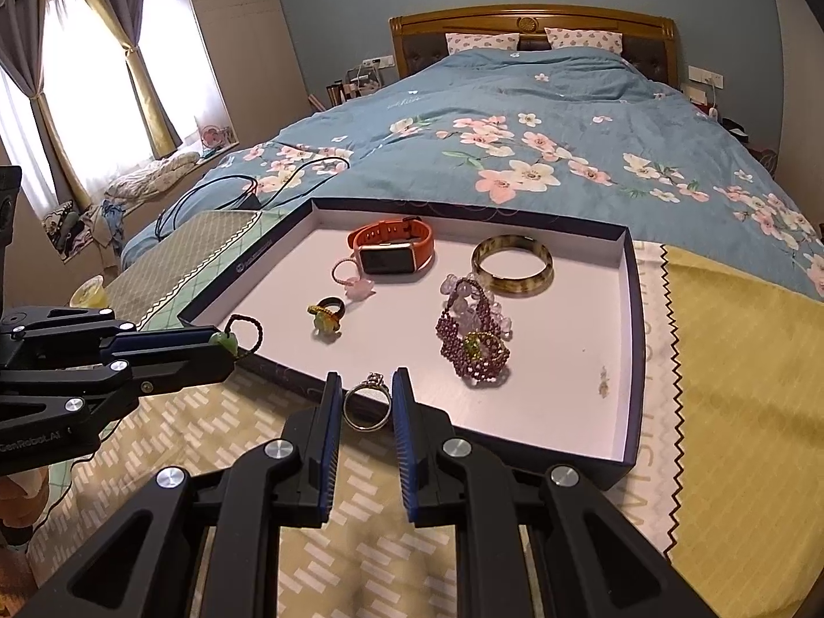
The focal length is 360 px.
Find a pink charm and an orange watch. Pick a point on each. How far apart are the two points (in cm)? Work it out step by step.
Pink charm: at (357, 288), depth ≈ 26.1 cm
Orange watch: at (389, 246), depth ≈ 26.1 cm
Offset in the image plane ≈ 3.9 cm
Depth offset = 26.1 - 26.1 = 0.0 cm
Straight-line distance = √(offset in the image plane² + depth offset²) = √(3.9² + 0.0²) = 3.9 cm
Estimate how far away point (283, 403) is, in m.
0.207
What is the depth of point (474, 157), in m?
0.538
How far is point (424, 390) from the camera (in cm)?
19.1
